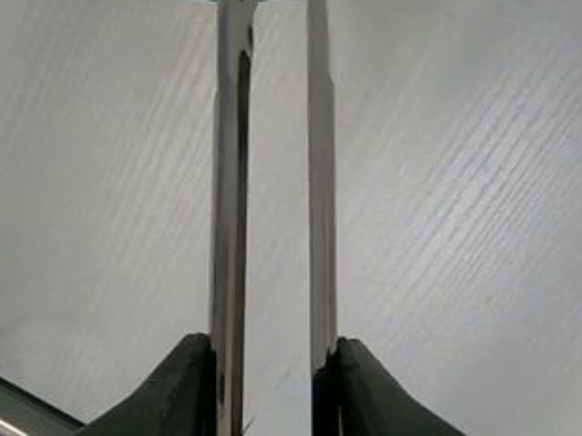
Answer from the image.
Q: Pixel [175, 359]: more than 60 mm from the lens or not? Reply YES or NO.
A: YES
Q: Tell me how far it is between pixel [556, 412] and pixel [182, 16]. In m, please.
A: 0.220 m
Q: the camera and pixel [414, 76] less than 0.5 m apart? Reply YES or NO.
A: YES
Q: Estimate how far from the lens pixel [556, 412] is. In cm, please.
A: 30.7 cm
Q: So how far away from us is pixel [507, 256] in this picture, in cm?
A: 28.9 cm
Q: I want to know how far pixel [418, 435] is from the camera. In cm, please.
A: 9.2 cm
